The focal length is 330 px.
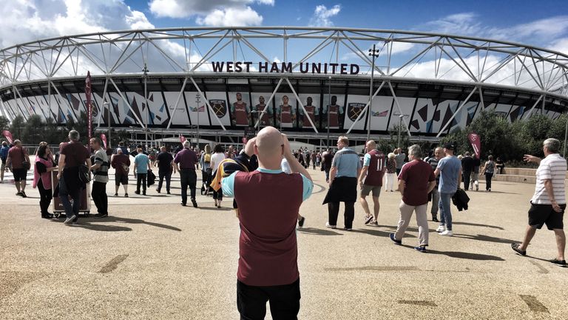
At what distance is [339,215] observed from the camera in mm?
7969

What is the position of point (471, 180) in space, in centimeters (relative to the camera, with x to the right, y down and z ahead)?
(884, 96, 1549)

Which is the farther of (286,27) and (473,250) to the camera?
(286,27)

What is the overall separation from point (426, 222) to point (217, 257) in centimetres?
328

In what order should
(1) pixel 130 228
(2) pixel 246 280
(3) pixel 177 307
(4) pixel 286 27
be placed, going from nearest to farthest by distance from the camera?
1. (2) pixel 246 280
2. (3) pixel 177 307
3. (1) pixel 130 228
4. (4) pixel 286 27

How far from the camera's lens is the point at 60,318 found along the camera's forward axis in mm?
2928

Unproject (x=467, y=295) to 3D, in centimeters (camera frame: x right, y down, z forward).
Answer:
(198, 147, 356)

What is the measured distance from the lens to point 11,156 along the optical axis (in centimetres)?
995

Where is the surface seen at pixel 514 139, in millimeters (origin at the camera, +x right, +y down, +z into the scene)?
(19399, -1713, 27672)

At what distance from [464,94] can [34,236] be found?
48.5m

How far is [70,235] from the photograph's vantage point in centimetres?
565

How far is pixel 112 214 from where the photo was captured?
7656 millimetres

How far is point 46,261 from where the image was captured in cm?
435

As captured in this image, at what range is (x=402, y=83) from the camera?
42375mm

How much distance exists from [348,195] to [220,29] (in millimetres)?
40195

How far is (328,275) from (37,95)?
63.5 meters

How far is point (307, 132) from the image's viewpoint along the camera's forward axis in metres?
46.5

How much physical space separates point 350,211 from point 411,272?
7.81ft

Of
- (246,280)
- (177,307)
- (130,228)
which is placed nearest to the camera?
(246,280)

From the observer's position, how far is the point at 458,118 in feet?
150

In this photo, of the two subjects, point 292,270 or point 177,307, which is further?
point 177,307

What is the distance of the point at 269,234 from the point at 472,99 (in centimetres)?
5077

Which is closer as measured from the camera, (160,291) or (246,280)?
(246,280)
